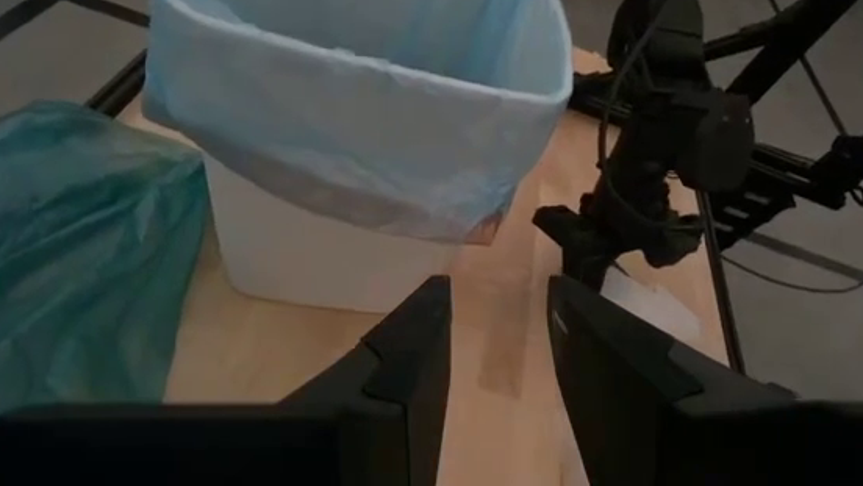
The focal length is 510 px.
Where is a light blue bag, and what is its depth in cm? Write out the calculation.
Pixel: (358, 71)
Edges: (150, 46), (565, 98)
Size in the image = √((565 − 150)² + (98 − 46)²) = 418 px
True size ≈ 20.8 cm
Depth = focal length × true size / size in the image = 510 × 20.8 / 418 = 25.4 cm
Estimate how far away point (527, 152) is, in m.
0.278
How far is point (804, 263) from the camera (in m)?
1.951
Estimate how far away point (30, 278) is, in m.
0.376
